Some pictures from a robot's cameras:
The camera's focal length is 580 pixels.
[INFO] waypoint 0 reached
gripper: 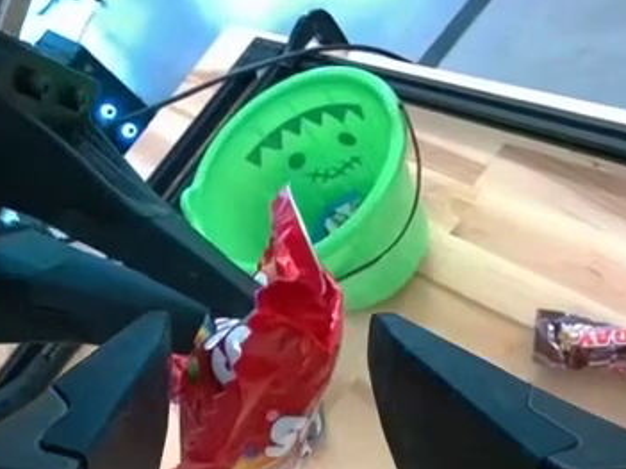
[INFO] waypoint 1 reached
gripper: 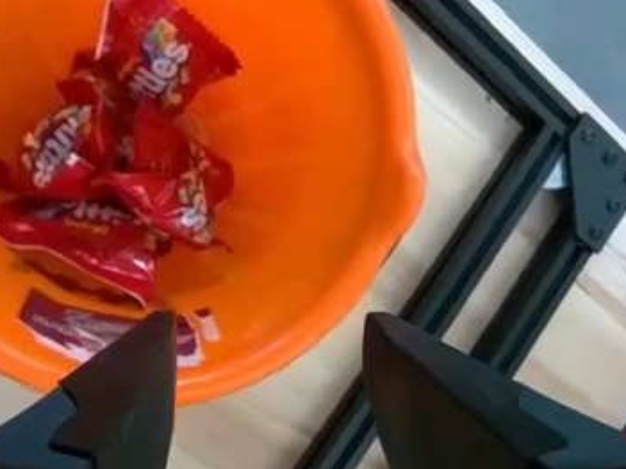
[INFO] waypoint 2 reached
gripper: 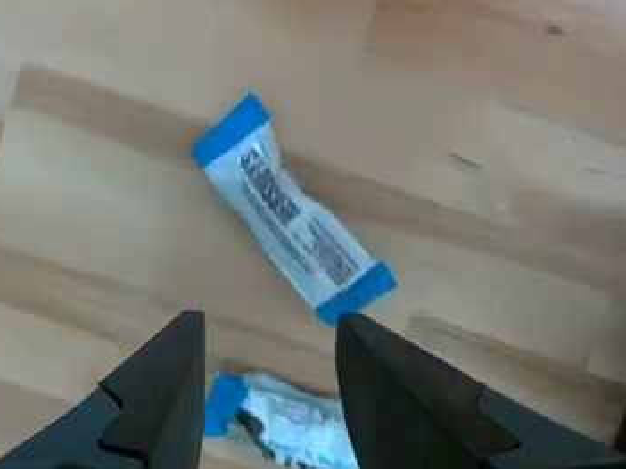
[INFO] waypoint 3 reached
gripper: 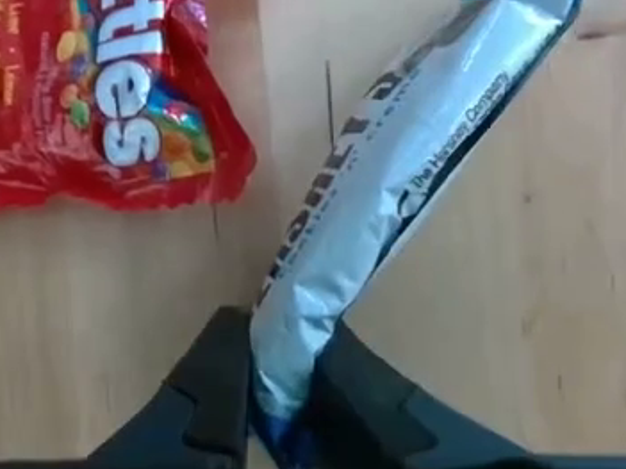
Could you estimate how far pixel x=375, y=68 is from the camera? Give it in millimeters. Around 110mm.
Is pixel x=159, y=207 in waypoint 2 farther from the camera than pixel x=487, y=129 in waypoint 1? No.
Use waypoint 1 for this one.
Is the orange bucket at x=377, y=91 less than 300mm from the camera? Yes.
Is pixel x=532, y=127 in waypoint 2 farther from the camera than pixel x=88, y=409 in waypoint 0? Yes.
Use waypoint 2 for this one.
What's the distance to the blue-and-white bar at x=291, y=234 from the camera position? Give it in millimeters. Around 221mm.
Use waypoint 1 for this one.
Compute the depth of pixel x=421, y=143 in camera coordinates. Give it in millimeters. Around 349mm.
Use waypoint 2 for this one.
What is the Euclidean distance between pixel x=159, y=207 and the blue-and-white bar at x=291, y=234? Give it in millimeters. Around 56mm.
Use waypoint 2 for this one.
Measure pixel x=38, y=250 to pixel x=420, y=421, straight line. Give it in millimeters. Around 200mm.
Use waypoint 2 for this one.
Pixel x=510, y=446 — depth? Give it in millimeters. Around 65mm.
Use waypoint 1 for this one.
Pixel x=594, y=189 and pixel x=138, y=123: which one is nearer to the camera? Pixel x=138, y=123.
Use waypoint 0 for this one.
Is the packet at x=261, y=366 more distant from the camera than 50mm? Yes.
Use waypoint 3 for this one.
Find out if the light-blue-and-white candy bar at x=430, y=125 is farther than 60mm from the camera Yes.
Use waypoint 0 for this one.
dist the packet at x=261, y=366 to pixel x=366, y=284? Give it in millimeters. Around 321mm.
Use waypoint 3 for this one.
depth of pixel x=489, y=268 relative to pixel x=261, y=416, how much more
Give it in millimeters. Around 21mm.
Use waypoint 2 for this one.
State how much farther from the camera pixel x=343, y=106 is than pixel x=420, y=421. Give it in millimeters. Around 158mm.
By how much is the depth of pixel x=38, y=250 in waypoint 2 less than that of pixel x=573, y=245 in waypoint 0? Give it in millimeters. 191mm.
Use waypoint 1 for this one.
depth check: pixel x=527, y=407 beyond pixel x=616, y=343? No.
